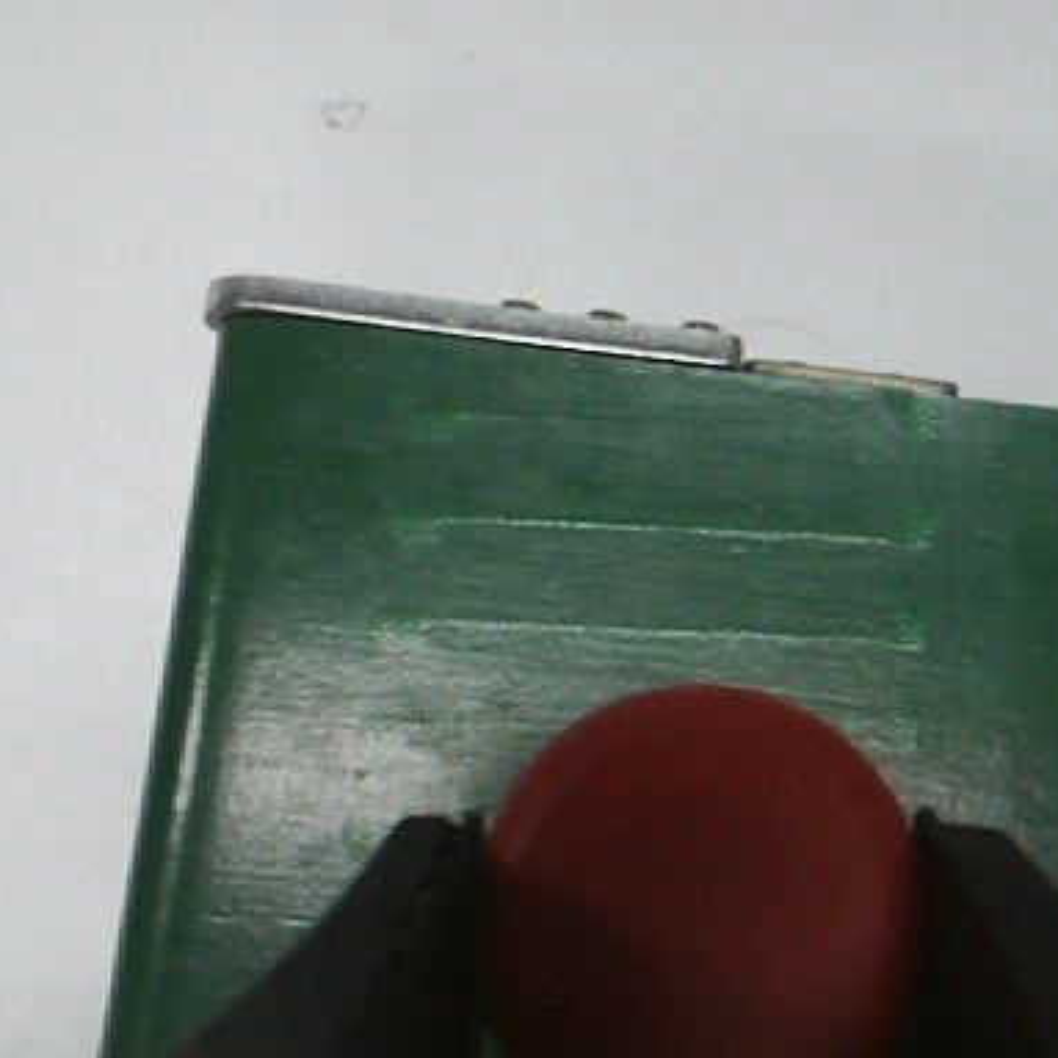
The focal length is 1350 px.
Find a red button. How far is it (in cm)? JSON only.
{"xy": [700, 904], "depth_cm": 11.3}
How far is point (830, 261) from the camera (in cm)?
28.1
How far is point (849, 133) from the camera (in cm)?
28.8
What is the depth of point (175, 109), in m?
0.282
